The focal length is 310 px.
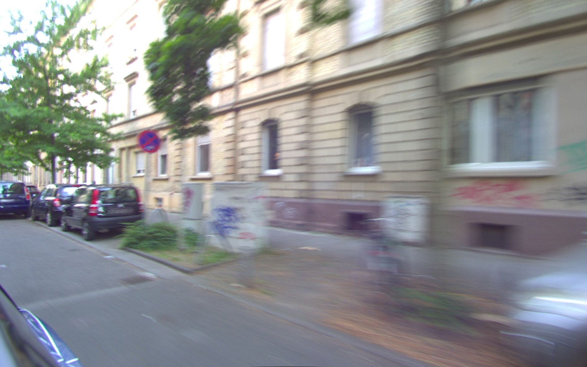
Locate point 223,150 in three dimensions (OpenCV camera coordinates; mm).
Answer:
(-2547, -1229, 11913)

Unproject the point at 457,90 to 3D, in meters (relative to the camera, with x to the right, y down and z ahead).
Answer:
(1.84, -0.98, 3.34)

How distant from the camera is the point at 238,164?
11552mm

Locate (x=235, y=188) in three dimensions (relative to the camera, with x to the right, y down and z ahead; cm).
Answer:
(-118, 14, 681)

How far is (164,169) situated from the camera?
16084mm

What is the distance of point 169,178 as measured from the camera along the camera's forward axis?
1505 cm

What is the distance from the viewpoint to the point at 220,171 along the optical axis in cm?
1209

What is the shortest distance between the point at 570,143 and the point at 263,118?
7.92 m

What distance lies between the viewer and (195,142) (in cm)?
1352

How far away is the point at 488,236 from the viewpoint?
6.30 metres

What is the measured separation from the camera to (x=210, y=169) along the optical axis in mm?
12518

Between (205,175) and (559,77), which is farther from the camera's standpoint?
(205,175)

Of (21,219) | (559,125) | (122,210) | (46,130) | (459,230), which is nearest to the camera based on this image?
(559,125)

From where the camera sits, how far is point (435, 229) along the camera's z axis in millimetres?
6859

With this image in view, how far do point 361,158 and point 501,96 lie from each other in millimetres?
3527

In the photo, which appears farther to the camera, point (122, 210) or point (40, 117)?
point (40, 117)

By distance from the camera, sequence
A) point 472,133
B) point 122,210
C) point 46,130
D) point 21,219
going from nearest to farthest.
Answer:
point 472,133
point 122,210
point 21,219
point 46,130

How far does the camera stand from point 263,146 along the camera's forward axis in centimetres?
1071

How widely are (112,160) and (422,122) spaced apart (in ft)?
52.4

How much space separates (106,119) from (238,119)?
34.4ft

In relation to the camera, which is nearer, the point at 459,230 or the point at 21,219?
the point at 459,230

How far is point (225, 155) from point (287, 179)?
134 inches

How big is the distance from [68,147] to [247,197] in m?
13.7
